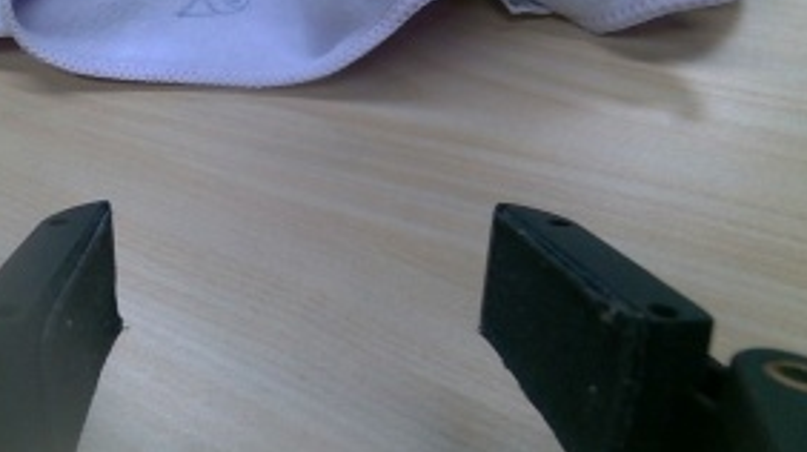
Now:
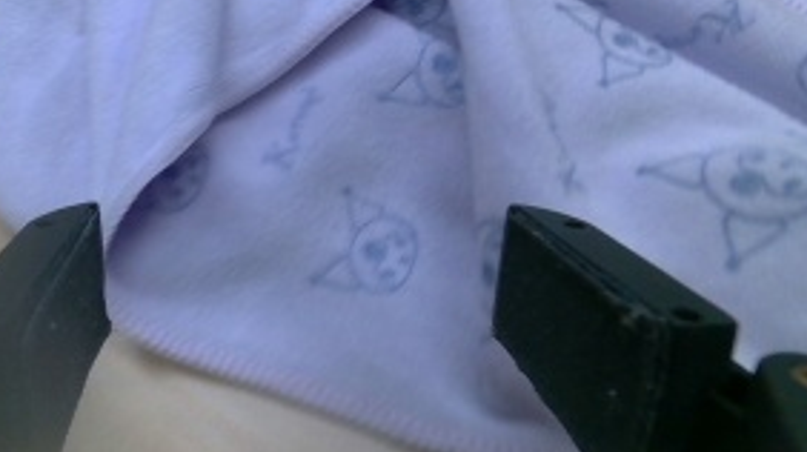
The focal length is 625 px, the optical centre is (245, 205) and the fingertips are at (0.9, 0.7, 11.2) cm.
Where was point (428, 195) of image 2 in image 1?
out of view
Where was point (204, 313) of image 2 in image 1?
[99, 43]
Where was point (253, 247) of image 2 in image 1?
out of view
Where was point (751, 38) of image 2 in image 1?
out of view
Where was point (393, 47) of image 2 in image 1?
out of view
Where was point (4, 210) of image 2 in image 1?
out of view
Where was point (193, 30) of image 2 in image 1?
out of view
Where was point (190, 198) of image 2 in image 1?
out of view
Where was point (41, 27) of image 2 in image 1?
out of view
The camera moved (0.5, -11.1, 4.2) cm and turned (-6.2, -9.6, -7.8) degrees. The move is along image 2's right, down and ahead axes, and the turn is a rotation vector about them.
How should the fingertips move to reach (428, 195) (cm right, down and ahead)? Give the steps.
Same point in image 1: out of view, so can't triangulate
Estimated depth ≈ 15.9 cm
Right of the camera = (x − centre x) × depth / focal length = (428 − 245) × 15.9 / 625 = 4.7 cm
Down from the camera = (y − centre y) × depth / focal length = (195 − 205) × 15.9 / 625 = -0.3 cm
From the fingertips = (right, down, depth) − fingertips = (4.7, -0.3, 15.9) − (0.9, 0.7, 11.2) = (3.8, -1.0, 4.7) cm
Between the fingers? no
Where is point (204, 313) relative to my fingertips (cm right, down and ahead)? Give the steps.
Same point in image 1: (99, 43)
Lens distortion: small
Without the rotation = (99, 43) rotated by (6.2, 9.6, 7.8) degrees = (231, -39)
Parallax in y = -39 − 313 = -352 px
Pixels from centre = -39 − 205 = -244 px
Depth = (focal length × move down − pixels from centre × move ahead) / parallax = (625 × (-11.1) − (-244) × 4.2) / (-352) = (-6937.5 − (-1024.8)) / (-352) = -5912.7 / (-352) = 16.8 cm
Right of the camera = (x − centre x) × depth / focal length = (204 − 245) × 16.8 / 625 = -1.1 cm
Down from the camera = (y − centre y) × depth / focal length = (313 − 205) × 16.8 / 625 = 2.9 cm
From the fingertips = (right, down, depth) − fingertips = (-1.1, 2.9, 16.8) − (0.9, 0.7, 11.2) = (-2.0, 2.2, 5.6) cm
Between the fingers? no
